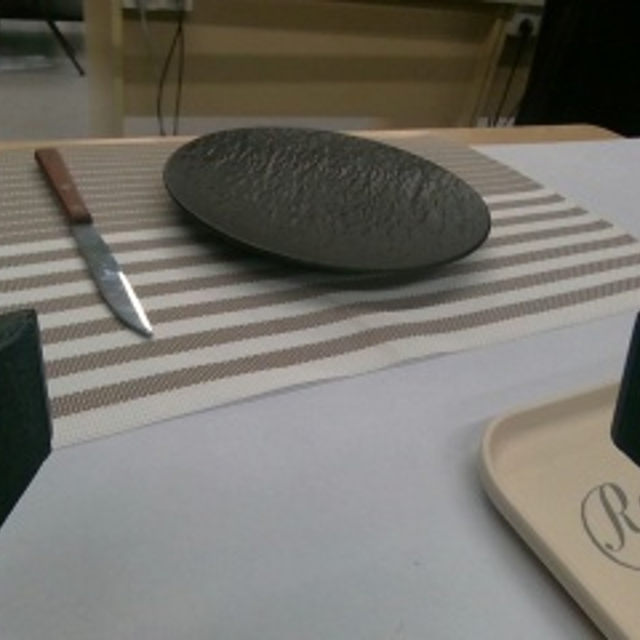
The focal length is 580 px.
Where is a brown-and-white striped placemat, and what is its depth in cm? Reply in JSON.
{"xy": [305, 321], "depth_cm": 28.8}
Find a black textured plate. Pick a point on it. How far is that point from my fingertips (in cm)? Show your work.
Where the fingertips would meet: at (321, 330), depth ≈ 11.2 cm
Black textured plate: at (324, 193), depth ≈ 39.5 cm
Forward = object depth - fingertip depth = 39.5 - 11.2 = 28.3 cm
Right of the fingertips ≈ 2.7 cm
Down from the fingertips ≈ -8.9 cm
Straight-line distance = √(forward² + right² + down²) = √(28.3² + 2.7² + (-8.9)²) = 29.8 cm
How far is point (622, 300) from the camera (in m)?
0.347
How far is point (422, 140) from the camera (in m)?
0.548
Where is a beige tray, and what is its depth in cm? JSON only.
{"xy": [558, 468], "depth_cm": 22.5}
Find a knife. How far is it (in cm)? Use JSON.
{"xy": [92, 238], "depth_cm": 31.9}
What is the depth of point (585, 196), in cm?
48.1
